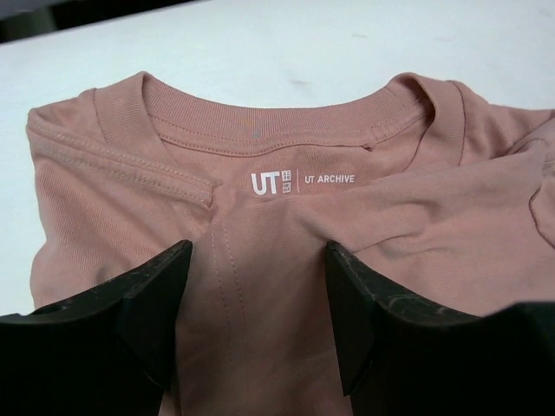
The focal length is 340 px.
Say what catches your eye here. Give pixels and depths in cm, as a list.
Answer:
- neck label (299, 182): 16.1 cm

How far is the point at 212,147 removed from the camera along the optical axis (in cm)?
16.0

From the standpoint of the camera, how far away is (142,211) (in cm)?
14.4

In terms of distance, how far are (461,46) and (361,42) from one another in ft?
0.224

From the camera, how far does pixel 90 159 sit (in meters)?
0.143

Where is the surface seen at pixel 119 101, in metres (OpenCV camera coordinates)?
(-0.069, -0.050, 0.154)

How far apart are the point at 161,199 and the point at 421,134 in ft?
0.443

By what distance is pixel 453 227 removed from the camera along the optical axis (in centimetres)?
16.4

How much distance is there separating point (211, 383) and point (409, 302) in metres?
0.089

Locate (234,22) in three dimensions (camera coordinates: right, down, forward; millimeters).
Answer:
(-21, -107, 192)

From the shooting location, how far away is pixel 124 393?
0.267ft

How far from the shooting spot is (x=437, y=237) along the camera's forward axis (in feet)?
0.529

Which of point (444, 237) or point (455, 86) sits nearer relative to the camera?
point (444, 237)

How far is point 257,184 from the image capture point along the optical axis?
15.7 cm

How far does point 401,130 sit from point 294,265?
0.303 ft

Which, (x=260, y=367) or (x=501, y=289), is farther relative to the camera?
(x=501, y=289)

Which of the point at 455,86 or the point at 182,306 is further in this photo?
the point at 455,86

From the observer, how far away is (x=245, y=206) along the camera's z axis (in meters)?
0.148
